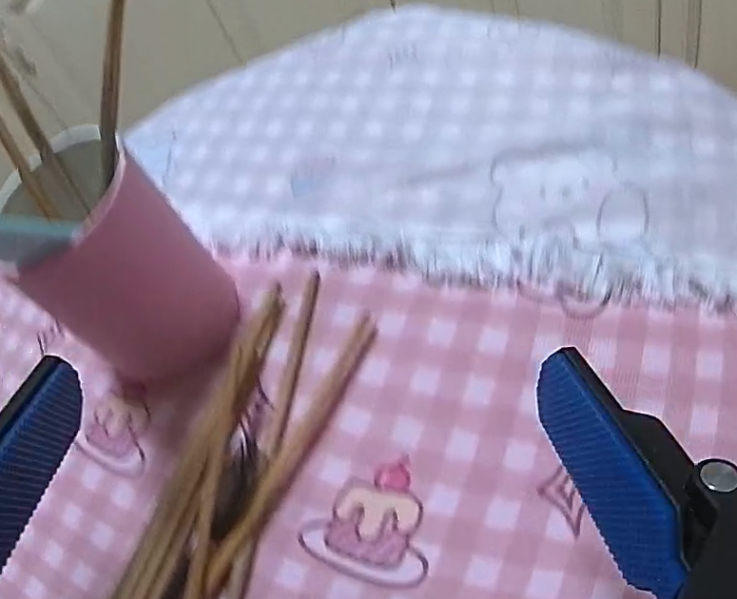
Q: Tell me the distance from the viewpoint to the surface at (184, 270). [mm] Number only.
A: 260
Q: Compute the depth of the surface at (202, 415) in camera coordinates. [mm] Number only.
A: 275
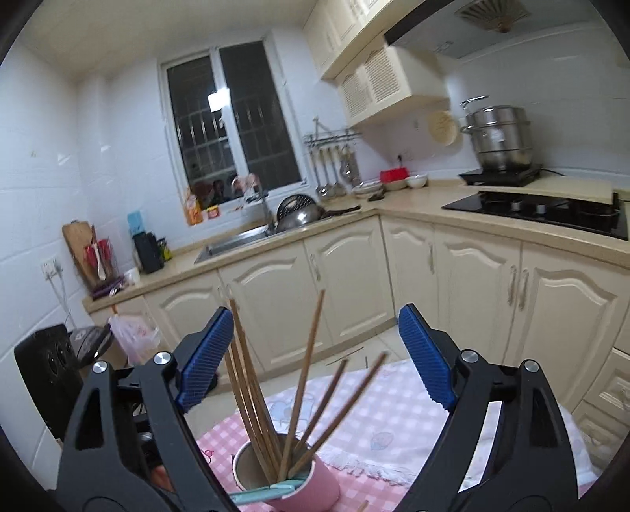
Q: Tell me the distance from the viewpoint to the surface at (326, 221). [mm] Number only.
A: 1202
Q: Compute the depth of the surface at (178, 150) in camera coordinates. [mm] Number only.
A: 1425
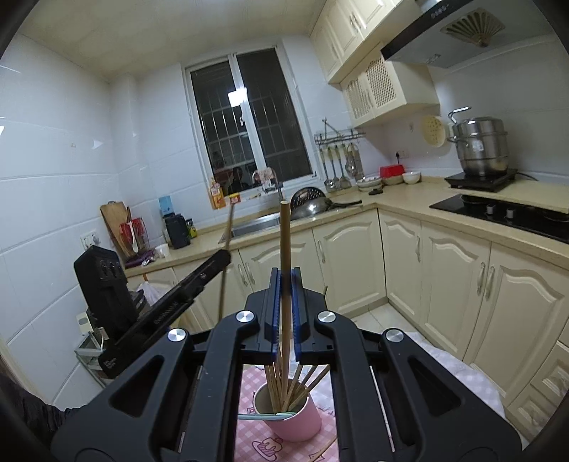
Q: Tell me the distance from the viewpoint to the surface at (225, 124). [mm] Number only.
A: 1669
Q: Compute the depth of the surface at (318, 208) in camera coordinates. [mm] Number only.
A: 1354
